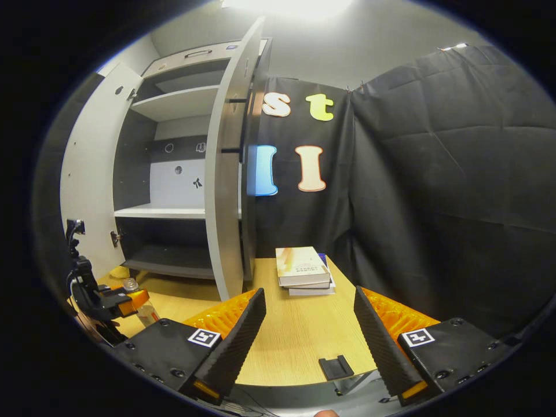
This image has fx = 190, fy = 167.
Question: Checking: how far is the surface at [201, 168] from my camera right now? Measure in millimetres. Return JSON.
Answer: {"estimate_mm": 696}

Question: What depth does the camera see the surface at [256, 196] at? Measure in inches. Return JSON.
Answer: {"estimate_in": 36.3}

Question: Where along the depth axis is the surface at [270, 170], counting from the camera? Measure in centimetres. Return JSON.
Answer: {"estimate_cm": 89.1}

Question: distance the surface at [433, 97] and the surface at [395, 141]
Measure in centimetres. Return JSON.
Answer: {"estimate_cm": 33.6}

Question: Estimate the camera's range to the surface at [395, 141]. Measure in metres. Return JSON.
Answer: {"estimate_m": 0.686}

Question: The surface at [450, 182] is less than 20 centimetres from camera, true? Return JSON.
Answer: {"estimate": false}

